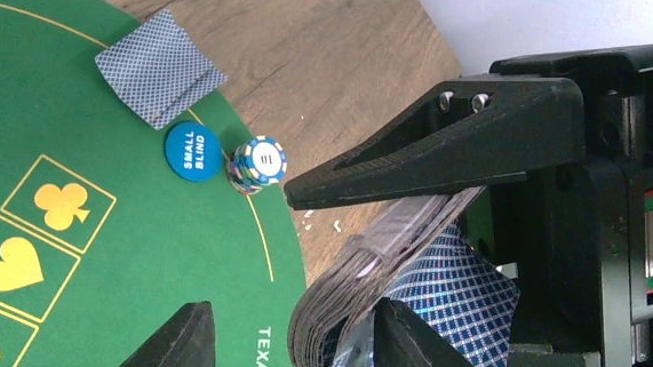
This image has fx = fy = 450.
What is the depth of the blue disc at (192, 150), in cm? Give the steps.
Real size: about 4.9 cm
Endpoints: (183, 122), (203, 181)
Size in the image = sqrt((203 - 183)^2 + (181 - 122)^2) = 62 px
Distance from the camera = focal length * real size / size in the image = 450 * 4.9 / 62 = 35.6 cm
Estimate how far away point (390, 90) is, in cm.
55.9
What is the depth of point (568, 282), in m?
0.130
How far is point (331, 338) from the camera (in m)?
0.094
